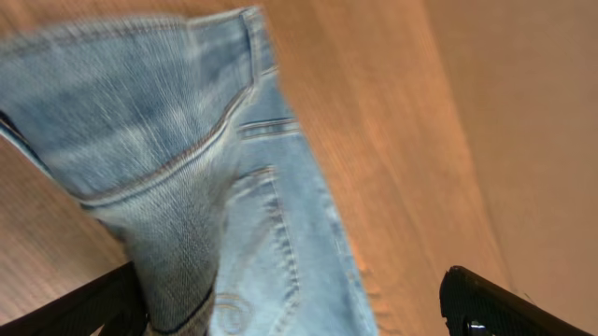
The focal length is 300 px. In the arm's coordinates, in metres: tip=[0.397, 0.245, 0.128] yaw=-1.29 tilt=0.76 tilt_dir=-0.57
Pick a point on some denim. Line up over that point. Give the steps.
Denim: pixel (100, 90)
Spot straight below the gripper: (181, 220)
Offset right in the picture ≈ -0.048 m
Offset up in the picture ≈ 0.078 m
Picture right, in the arm's axes = (cos(yaw), sin(yaw)) = (cos(-1.29), sin(-1.29)) = (0.277, -0.961)
Picture up, in the arm's axes = (-sin(yaw), cos(yaw)) = (0.961, 0.277)
Move = offset right × picture right + offset up × picture up = -0.048 × (0.277, -0.961) + 0.078 × (0.961, 0.277) = (0.062, 0.068) m
New position = tip + move = (0.397, 0.245) + (0.062, 0.068) = (0.459, 0.313) m
Distance to move = √(0.062² + 0.068²) = 0.092 m
Already lined up (within 0.02 m)? 0.092 ≥ 0.02, so no
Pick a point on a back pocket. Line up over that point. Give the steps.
Back pocket: pixel (258, 276)
Spot straight below the gripper: (181, 220)
Offset right in the picture ≈ 0.058 m
Offset up in the picture ≈ -0.048 m
Picture right, in the arm's axes = (cos(yaw), sin(yaw)) = (cos(-1.29), sin(-1.29)) = (0.277, -0.961)
Picture up, in the arm's axes = (-sin(yaw), cos(yaw)) = (0.961, 0.277)
Move = offset right × picture right + offset up × picture up = 0.058 × (0.277, -0.961) + (-0.048) × (0.961, 0.277) = (-0.030, -0.069) m
New position = tip + move = (0.397, 0.245) + (-0.030, -0.069) = (0.367, 0.176) m
Distance to move = √((-0.030)² + (-0.069)²) = 0.075 m
Already lined up (within 0.02 m)? 0.075 ≥ 0.02, so no
